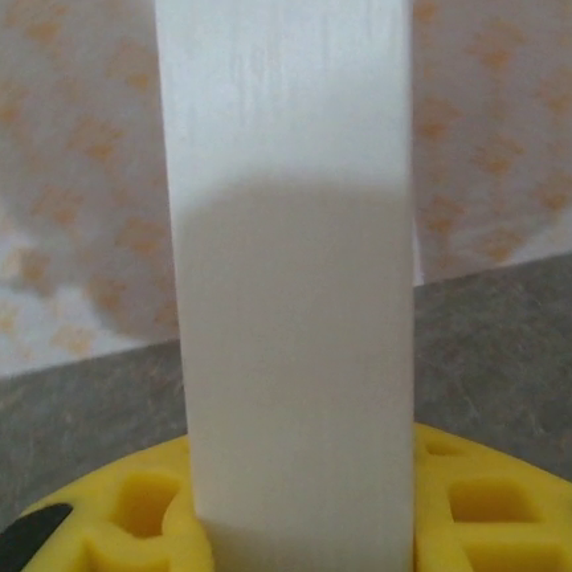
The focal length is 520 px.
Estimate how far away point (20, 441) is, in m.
0.60
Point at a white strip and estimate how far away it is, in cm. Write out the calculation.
Location: (284, 35)
Edge pixels: (177, 260), (411, 258)
Size in the image = √((411 - 177)² + (260 - 258)²) = 234 px
Real size ≈ 2.6 cm
Distance from the camera = focal length × real size / size in the image = 520 × 2.6 / 234 = 5.8 cm
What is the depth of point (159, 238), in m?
0.62
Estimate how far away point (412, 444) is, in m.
0.06
